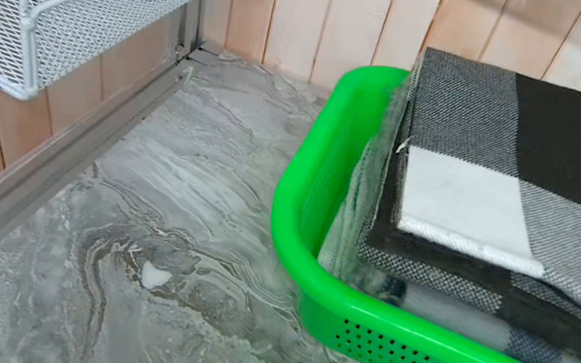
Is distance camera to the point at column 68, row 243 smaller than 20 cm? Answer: no
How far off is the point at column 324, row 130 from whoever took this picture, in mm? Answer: The depth is 323 mm.
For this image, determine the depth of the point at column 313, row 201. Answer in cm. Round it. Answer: Its depth is about 32 cm.
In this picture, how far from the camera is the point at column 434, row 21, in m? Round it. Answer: Maybe 0.49 m.
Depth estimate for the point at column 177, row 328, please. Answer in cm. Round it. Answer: It's 31 cm away.
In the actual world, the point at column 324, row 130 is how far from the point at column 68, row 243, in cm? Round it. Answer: About 19 cm, straight-line.
